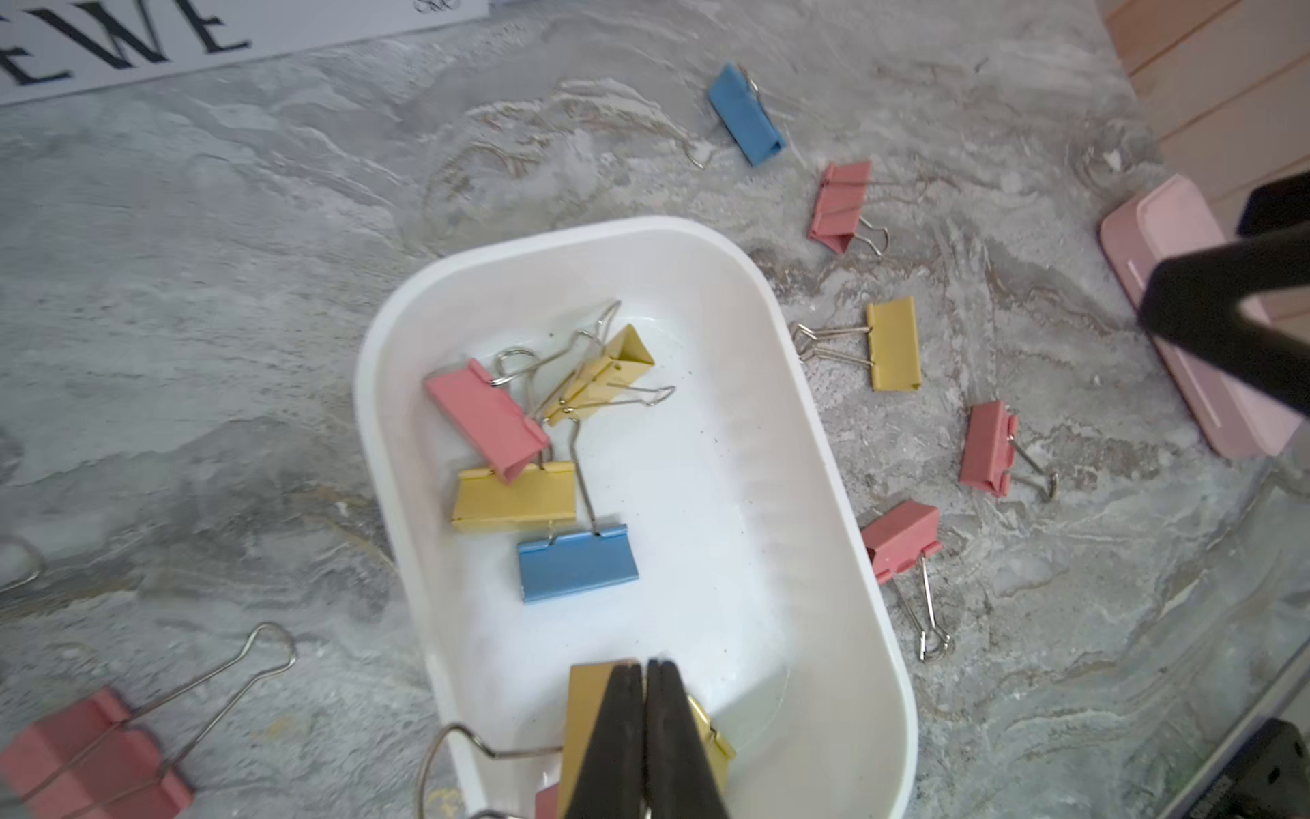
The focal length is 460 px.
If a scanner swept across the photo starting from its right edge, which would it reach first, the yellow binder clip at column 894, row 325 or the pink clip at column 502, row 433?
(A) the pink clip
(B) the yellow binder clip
B
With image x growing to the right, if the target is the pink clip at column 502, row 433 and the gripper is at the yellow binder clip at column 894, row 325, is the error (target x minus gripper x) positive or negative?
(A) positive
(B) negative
B
